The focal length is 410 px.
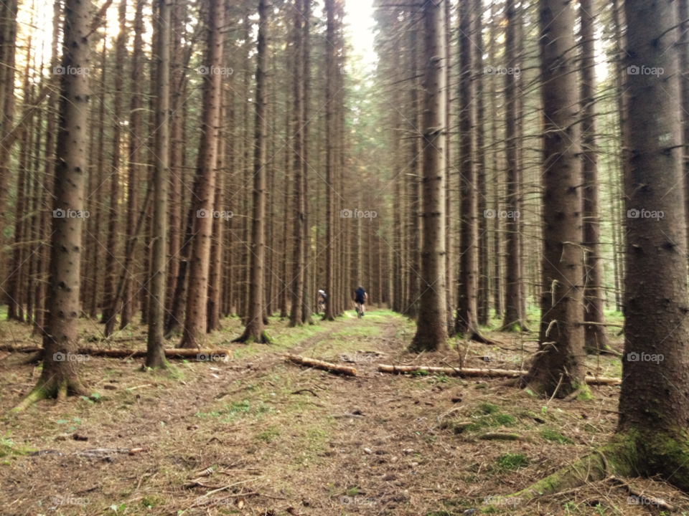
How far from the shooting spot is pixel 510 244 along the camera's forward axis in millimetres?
14211

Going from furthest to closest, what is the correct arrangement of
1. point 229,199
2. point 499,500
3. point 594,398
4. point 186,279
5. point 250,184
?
point 250,184
point 229,199
point 186,279
point 594,398
point 499,500

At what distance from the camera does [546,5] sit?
6.28 metres

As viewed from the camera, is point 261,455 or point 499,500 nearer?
point 499,500

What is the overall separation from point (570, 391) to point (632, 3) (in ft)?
15.3

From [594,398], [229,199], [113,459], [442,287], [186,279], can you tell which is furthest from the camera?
[229,199]

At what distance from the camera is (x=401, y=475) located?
161 inches

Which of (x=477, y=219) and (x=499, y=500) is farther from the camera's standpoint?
(x=477, y=219)

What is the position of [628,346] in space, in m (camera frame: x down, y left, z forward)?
(0.79, -2.52, 3.65)

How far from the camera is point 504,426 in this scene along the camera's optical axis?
4832mm

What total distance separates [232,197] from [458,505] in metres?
14.4

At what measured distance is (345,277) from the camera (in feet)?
97.3

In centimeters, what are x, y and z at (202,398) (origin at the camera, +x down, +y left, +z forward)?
(250, 252, 734)

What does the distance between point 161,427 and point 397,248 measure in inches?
950

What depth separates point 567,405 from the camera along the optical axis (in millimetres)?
5422

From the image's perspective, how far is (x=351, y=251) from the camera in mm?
32875

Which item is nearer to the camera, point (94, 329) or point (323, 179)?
point (94, 329)

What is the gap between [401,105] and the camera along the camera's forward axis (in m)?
17.4

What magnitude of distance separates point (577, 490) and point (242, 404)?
4.96 m

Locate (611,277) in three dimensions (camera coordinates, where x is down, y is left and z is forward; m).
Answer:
(1.91, -25.93, 40.00)

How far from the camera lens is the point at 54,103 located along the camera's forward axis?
38.4 feet

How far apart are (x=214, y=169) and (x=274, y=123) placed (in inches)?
338

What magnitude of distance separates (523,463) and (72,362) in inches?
261
